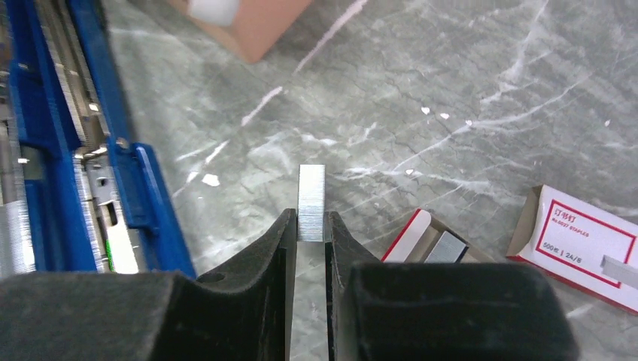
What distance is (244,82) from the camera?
183 mm

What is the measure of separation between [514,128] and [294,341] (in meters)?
0.160

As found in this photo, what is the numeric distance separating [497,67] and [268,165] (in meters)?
0.138

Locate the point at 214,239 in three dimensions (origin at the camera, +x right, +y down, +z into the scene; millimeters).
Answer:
(-57, 32, 170)

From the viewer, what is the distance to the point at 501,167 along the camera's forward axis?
0.564ft

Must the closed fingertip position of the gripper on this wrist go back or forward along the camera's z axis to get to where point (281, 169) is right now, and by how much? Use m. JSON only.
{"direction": "forward", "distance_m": 0.025}

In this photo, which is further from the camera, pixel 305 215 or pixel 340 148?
pixel 340 148

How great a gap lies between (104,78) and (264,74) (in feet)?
0.265

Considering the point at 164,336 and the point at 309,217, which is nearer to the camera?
the point at 164,336

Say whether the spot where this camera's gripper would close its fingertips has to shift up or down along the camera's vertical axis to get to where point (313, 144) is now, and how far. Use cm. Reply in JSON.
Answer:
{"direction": "up", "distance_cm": 3.7}

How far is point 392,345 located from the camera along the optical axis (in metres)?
0.030

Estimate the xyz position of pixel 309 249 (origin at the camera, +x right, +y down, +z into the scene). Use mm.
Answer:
(-8, 36, 168)

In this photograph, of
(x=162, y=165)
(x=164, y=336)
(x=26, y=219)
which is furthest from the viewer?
(x=162, y=165)

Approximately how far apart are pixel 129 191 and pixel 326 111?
105 mm

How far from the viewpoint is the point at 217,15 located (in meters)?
0.121

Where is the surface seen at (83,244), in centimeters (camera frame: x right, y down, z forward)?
(-11.6, 3.2, 15.5)

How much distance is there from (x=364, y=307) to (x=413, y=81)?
6.61 inches

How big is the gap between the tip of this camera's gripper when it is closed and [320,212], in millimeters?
7

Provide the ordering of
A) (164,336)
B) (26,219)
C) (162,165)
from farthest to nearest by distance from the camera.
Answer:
1. (162,165)
2. (26,219)
3. (164,336)

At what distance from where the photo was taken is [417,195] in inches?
6.72

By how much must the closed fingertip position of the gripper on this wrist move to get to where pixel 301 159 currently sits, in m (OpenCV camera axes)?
(-0.007, -0.029, 0.026)

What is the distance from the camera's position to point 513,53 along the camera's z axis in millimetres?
181

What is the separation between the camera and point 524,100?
177 mm

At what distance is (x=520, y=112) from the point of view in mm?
176

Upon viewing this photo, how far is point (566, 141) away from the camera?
0.568 feet

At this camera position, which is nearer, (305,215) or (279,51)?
(305,215)

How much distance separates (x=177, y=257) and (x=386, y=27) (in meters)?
0.167
